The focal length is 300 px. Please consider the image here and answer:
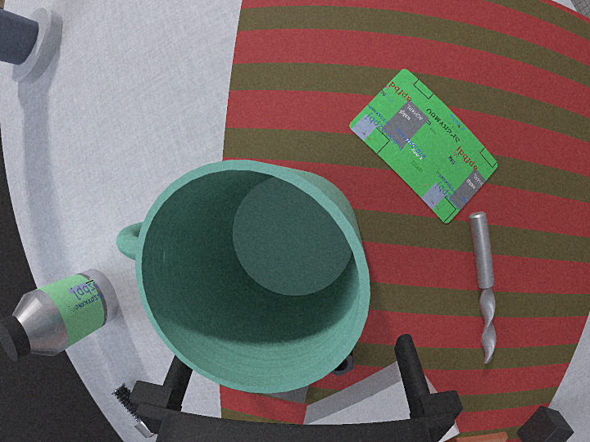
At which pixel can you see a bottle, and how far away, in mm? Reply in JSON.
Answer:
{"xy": [59, 315], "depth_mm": 160}

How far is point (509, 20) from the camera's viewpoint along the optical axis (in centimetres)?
14.1

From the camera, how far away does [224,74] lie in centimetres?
18.2

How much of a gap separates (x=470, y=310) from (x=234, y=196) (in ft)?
0.559

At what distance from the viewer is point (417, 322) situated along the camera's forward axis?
0.182 m

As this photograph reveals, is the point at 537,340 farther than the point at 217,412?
No

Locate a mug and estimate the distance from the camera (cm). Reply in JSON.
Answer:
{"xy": [252, 274], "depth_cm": 19.2}

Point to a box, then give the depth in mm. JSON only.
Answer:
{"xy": [368, 402], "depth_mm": 170}

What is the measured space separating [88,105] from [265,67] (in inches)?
6.35

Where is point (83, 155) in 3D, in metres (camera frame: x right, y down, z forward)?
(-0.182, -0.057, 0.211)

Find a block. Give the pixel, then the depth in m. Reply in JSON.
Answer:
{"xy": [545, 427], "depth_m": 0.149}

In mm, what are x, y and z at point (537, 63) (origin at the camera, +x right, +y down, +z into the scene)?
(171, -111, 142)

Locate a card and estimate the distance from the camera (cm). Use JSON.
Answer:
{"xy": [424, 144], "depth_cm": 16.6}

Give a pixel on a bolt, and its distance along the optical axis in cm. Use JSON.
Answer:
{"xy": [124, 399], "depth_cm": 21.5}

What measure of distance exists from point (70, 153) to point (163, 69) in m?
0.119

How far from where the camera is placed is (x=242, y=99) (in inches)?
7.16

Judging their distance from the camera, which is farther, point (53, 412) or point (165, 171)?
point (53, 412)

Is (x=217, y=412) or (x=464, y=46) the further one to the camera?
(x=217, y=412)

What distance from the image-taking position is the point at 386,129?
169 mm

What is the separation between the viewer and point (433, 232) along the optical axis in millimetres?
173

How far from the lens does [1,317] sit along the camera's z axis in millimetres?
304

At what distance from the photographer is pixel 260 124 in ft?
0.597

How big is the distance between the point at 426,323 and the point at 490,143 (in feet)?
0.411
